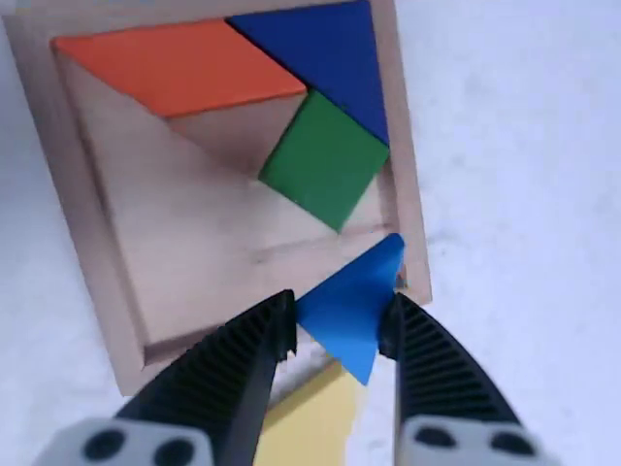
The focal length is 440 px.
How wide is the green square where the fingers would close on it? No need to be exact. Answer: Around 3 centimetres across.
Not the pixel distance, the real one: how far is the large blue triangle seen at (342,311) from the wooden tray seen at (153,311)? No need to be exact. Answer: About 7 centimetres.
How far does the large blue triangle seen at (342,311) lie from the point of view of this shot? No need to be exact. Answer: The large blue triangle seen at (342,311) sits about 12 centimetres away.
